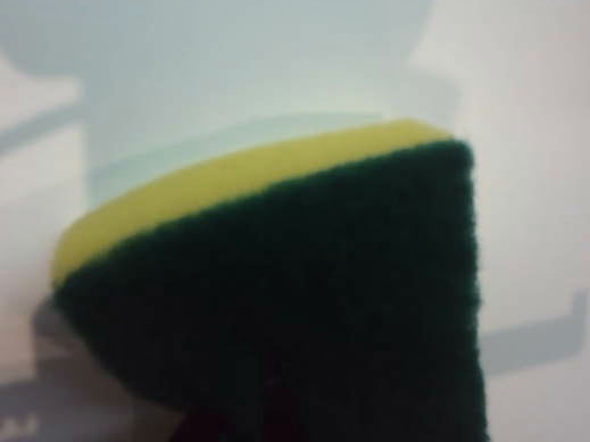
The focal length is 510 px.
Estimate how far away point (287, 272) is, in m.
0.086
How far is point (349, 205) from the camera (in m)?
0.091
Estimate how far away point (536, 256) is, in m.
0.135
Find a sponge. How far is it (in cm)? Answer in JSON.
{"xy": [287, 282], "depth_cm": 8.6}
